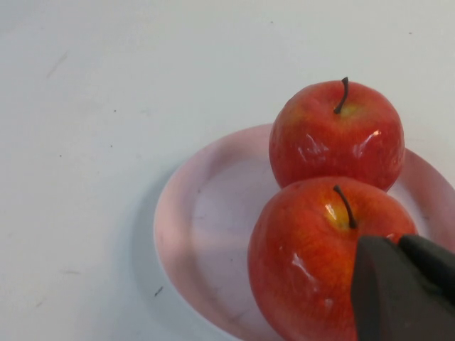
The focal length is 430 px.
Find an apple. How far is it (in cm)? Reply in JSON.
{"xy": [337, 128], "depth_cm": 22.7}
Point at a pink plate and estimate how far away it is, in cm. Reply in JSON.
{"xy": [212, 202], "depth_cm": 29.8}
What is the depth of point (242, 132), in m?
0.32
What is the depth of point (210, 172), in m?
0.31
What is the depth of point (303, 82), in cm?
40.3
